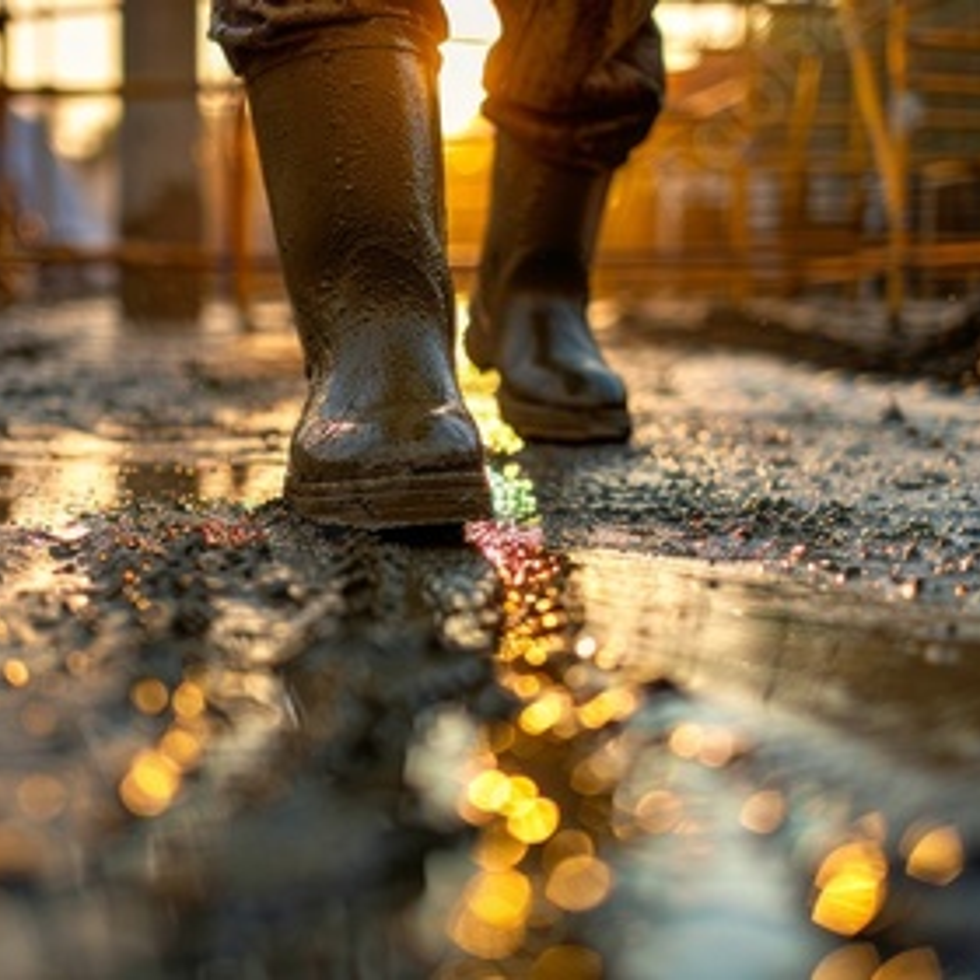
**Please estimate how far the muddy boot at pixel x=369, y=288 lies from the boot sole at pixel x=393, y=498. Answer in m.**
0.16

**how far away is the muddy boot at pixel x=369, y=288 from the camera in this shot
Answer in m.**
1.49

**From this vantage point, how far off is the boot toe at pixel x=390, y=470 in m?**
1.39

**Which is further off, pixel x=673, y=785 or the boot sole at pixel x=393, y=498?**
boot sole at pixel x=393, y=498

